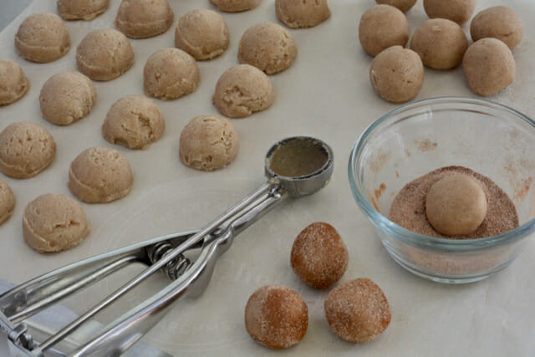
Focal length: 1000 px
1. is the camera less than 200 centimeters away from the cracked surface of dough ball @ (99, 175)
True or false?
true
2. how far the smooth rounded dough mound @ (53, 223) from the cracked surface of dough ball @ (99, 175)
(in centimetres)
4.4
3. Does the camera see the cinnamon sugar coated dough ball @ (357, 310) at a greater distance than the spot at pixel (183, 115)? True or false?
false
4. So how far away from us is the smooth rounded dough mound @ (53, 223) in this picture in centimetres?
58.1
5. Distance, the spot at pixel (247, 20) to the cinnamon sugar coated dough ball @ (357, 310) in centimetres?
30.4
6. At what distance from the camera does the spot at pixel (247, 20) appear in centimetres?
74.4
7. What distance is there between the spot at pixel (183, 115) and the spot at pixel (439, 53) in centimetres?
17.6
